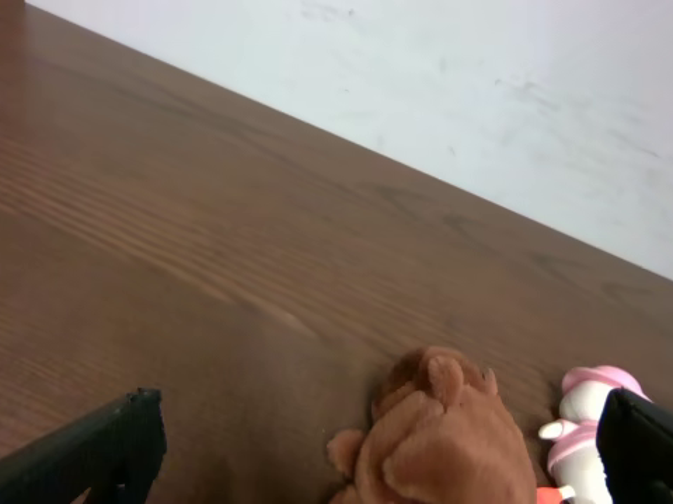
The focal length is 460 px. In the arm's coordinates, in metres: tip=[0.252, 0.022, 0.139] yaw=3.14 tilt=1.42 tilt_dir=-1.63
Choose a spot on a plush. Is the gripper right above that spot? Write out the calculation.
Plush: at (438, 454)
Going straight down, the gripper lands: below the picture
Offset right in the picture ≈ 0.056 m
Offset up in the picture ≈ 0.043 m
Picture right, in the arm's axes = (cos(yaw), sin(yaw)) = (cos(3.14), sin(3.14)) = (-1.000, 0.002)
Picture up, in the arm's axes = (-sin(yaw), cos(yaw)) = (-0.002, -1.000)
Move = offset right * picture right + offset up * picture up = 0.056 * (-1.000, 0.002) + 0.043 * (-0.002, -1.000) = (-0.056, -0.043) m
Target = tip + move = (0.252, 0.022) + (-0.056, -0.043) = (0.196, -0.021) m
Distance to move = sqrt((-0.056)^2 + (-0.043)^2) = 0.071 m
Lined up (within 0.02 m)? 0.071 >= 0.02, so no
